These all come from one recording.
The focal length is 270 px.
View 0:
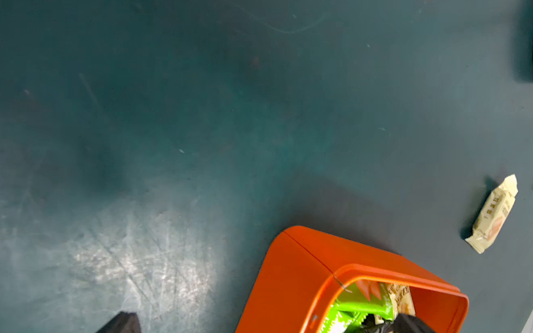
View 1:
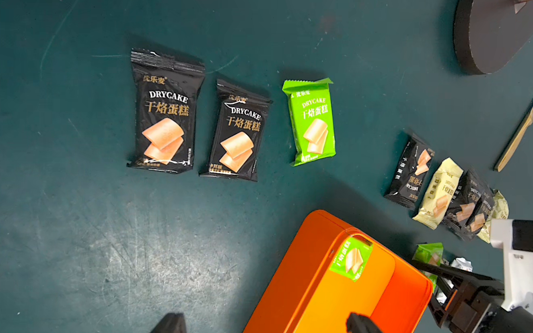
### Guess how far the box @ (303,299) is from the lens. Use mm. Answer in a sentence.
The range from the camera to the box @ (303,299) is 243 millimetres.

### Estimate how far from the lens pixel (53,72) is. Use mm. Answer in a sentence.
From the viewpoint of this photo, pixel (53,72) is 182 millimetres away.

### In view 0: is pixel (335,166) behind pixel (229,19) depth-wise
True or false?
True.

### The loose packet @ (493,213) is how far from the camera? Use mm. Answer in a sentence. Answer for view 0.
The camera sees the loose packet @ (493,213) at a depth of 312 millimetres.

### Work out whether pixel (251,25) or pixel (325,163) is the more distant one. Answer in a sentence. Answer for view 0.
Of the two, pixel (251,25) and pixel (325,163), the farther is pixel (325,163).

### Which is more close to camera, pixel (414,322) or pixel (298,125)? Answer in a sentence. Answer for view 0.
Depth-wise, of pixel (414,322) and pixel (298,125), the nearer is pixel (414,322).

